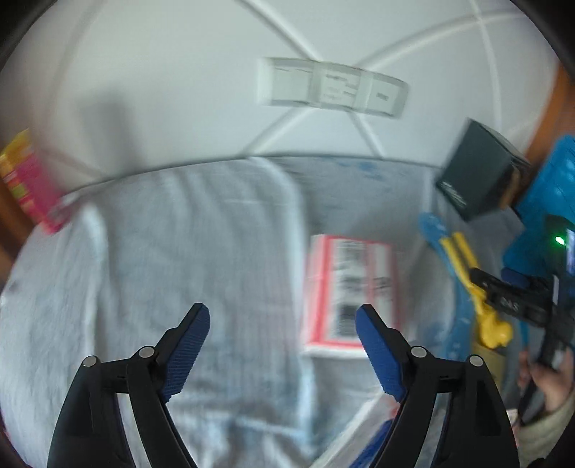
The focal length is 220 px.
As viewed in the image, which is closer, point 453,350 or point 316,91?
point 453,350

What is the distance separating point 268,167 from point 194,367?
0.308 metres

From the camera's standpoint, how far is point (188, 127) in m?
0.318

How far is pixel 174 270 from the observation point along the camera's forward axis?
0.779 ft

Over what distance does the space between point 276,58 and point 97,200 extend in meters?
0.386

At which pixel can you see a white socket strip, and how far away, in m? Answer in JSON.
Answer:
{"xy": [331, 86], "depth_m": 0.293}

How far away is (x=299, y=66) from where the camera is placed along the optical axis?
10.22 inches

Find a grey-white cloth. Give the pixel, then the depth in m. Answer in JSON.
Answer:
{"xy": [180, 269], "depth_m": 0.239}

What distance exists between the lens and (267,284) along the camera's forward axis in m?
0.238

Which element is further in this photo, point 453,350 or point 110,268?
point 110,268

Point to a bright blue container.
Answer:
(553, 194)

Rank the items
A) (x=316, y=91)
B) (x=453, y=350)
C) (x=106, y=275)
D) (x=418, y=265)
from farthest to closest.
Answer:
(x=316, y=91), (x=418, y=265), (x=106, y=275), (x=453, y=350)

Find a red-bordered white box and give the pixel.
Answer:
(350, 292)

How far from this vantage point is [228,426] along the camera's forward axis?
151mm

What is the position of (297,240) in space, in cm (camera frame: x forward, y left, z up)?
(27.5, -1.7, 0.6)

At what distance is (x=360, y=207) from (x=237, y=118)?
24.9cm

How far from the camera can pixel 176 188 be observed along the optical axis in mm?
314

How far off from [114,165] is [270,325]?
42.1cm

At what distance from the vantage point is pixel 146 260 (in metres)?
0.241

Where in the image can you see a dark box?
(482, 173)

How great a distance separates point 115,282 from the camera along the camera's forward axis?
0.218 metres

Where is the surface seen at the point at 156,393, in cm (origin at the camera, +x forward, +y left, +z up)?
(4.9, 3.9, -4.5)
